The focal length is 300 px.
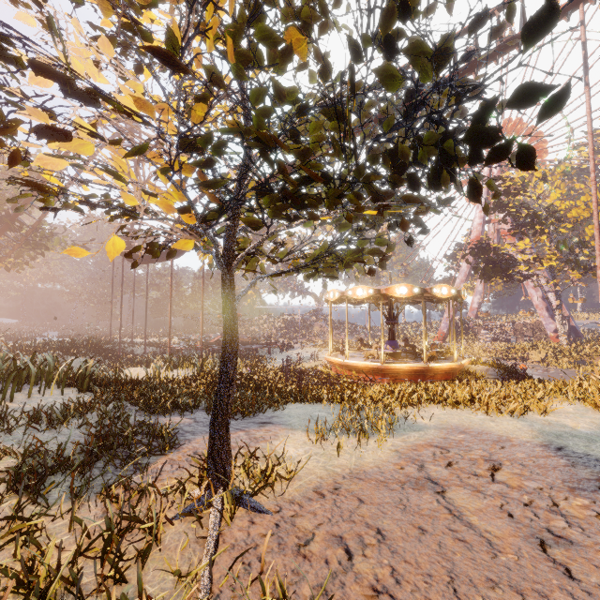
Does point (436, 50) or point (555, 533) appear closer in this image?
point (436, 50)

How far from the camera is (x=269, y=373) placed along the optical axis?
18.2 m

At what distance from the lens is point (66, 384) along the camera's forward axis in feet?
32.7

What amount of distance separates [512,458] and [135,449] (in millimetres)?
5752

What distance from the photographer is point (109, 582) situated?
232cm

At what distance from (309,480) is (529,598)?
2.38m

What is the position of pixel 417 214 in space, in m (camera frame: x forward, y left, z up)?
(3.51, -1.37, 1.00)

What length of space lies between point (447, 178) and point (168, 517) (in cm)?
396

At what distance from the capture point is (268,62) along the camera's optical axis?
2373 millimetres

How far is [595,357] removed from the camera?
2444 cm

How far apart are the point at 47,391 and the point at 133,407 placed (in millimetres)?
3335

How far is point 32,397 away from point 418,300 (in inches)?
731

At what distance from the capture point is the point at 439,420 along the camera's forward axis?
6473mm

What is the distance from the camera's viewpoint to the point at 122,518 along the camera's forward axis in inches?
108

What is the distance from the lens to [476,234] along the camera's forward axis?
147ft

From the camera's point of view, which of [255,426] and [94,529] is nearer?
[94,529]

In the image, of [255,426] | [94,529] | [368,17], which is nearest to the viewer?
[368,17]

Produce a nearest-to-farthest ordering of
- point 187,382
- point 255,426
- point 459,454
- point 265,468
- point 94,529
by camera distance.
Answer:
point 94,529 → point 265,468 → point 459,454 → point 255,426 → point 187,382

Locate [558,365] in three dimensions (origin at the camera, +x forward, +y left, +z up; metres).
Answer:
(25.23, -21.73, -5.48)

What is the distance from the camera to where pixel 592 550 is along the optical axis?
9.24ft

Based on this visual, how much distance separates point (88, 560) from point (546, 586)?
12.4 feet

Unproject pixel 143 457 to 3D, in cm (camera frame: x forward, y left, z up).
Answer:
(451, 235, -238)

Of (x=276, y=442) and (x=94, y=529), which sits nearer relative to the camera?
(x=94, y=529)
